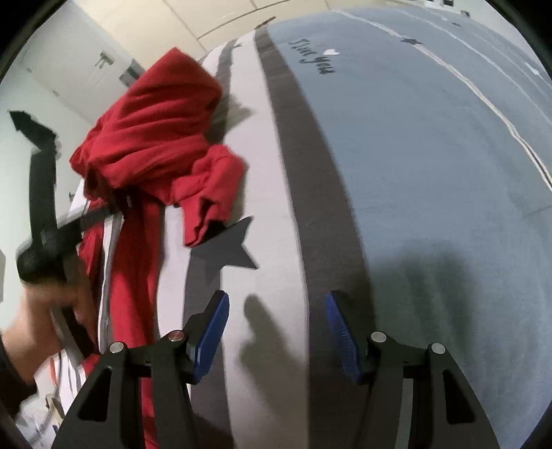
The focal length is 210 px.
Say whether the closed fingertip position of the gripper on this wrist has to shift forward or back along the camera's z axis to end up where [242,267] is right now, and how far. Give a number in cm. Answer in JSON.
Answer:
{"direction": "forward", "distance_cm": 2.7}

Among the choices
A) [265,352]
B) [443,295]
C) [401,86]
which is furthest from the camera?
[401,86]

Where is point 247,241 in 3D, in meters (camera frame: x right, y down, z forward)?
(-0.022, 0.001, 0.162)

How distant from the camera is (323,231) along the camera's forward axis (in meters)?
0.14

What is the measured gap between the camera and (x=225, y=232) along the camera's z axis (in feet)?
0.57

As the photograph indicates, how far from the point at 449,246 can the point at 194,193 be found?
0.22 m

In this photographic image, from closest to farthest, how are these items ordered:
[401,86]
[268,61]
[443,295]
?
[443,295] → [401,86] → [268,61]

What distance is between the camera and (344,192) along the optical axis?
14.7 centimetres

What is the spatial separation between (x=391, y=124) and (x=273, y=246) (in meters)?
0.15

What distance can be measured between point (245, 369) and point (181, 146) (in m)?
0.21

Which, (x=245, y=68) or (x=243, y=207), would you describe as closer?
(x=243, y=207)

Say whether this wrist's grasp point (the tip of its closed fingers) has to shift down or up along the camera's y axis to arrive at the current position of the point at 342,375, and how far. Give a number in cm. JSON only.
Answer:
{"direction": "down", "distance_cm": 4.5}

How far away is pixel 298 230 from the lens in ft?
0.49

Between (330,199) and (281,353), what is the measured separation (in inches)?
4.36

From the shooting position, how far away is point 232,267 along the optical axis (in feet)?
0.52

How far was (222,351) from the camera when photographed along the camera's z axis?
139mm

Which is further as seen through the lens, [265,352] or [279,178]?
[279,178]

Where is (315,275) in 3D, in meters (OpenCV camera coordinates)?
(0.025, 0.022, 0.135)

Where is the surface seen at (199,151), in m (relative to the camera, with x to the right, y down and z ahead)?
(-0.080, -0.094, 0.200)

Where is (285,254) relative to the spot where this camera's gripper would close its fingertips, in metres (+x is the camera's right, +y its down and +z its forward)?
(0.005, -0.027, 0.019)

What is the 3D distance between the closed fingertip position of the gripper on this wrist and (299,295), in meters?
0.01

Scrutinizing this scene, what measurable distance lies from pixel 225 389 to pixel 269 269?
0.10m

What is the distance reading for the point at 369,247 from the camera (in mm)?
128

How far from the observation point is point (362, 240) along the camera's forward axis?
13.1cm

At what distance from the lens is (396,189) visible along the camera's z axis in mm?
133

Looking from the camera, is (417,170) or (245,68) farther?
(245,68)

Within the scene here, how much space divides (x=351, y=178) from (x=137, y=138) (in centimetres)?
21.2
